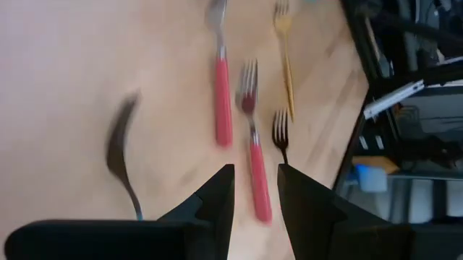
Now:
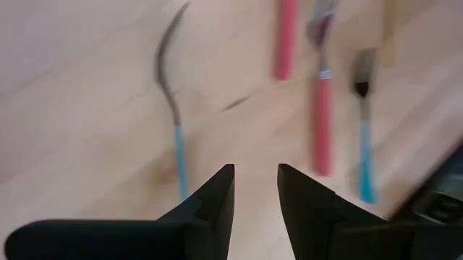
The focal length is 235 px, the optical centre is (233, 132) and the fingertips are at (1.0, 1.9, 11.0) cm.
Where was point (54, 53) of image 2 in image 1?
out of view
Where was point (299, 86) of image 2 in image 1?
[236, 149]
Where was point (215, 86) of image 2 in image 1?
[168, 163]
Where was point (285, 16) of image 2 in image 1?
[221, 92]
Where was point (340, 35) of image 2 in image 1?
[260, 101]
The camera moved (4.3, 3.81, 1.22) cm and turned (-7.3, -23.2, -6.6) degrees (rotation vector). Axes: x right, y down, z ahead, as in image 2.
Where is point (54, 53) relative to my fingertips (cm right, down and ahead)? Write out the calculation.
In image 1: out of view, so can't triangulate
Depth ≈ 16.1 cm
Right of the camera ≈ -12.4 cm
Down from the camera ≈ -5.5 cm
From the fingertips = (right, down, depth) − fingertips = (-12.4, -5.5, 16.1) − (1.0, 1.9, 11.0) = (-13.4, -7.4, 5.1) cm
Is that point where the fingertips would close? no
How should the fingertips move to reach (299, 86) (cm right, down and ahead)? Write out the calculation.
In image 1: (236, 149)
Lens distortion: small
Corrected for the turn = (236, 149) rotated by (7.3, 23.2, 6.6) degrees = (337, 125)
Disparity in y = 125 − 86 = 39 px
Pixels from centre = 125 − 132 = -7 px
Depth = (focal length × move down − pixels from centre × move ahead) ÷ disparity = (235 × 3.81 − (-7) × 1.22) ÷ 39 = (895.35 − (-8.54)) ÷ 39 = 903.89 ÷ 39 = 23.2 cm
Right of the camera = (x − centre x) × depth ÷ focal length = (299 − 233) × 23.2 ÷ 235 = 6.5 cm
Down from the camera = (y − centre y) × depth ÷ focal length = (86 − 132) × 23.2 ÷ 235 = -4.5 cm
From the fingertips = (right, down, depth) − fingertips = (6.5, -4.5, 23.2) − (1.0, 1.9, 11.0) = (5.5, -6.4, 12.2) cm
Is that point where the fingertips would close? no
